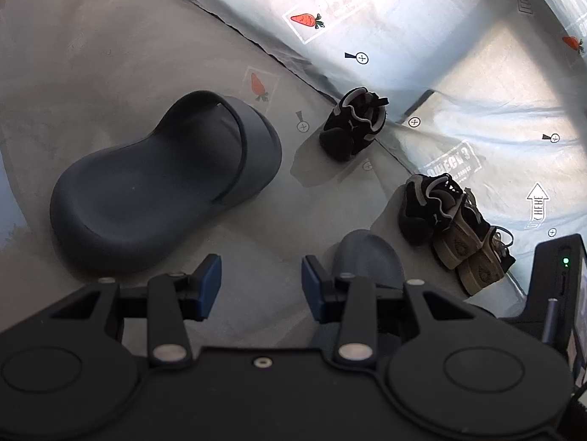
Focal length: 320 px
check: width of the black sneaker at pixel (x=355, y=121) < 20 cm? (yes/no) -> Yes
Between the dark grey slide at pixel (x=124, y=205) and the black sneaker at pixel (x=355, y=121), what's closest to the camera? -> The dark grey slide
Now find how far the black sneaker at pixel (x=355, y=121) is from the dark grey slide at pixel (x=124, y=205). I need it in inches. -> 13.5 in
